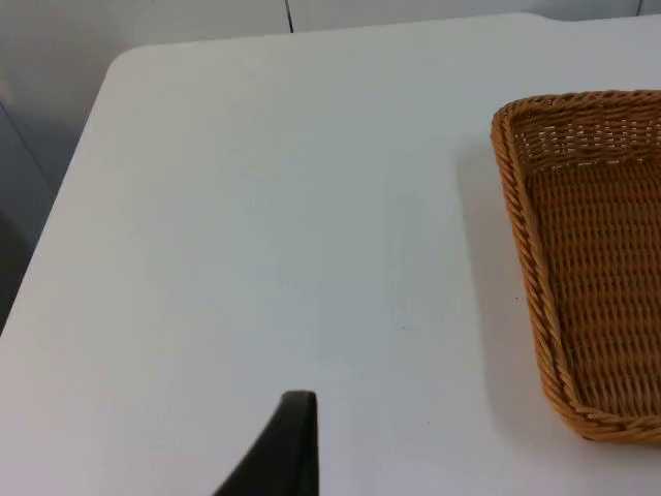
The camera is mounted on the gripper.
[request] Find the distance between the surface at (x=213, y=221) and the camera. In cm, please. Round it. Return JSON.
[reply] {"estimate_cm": 56}
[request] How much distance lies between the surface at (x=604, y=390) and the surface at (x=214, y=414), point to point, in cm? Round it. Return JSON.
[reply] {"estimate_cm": 26}
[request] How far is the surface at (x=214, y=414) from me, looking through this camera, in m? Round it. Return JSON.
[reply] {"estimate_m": 0.44}
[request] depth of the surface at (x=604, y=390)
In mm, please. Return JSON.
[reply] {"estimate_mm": 408}
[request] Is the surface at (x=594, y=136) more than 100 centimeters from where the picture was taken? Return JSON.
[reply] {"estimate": false}
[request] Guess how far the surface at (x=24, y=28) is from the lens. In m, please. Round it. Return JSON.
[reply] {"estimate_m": 0.75}
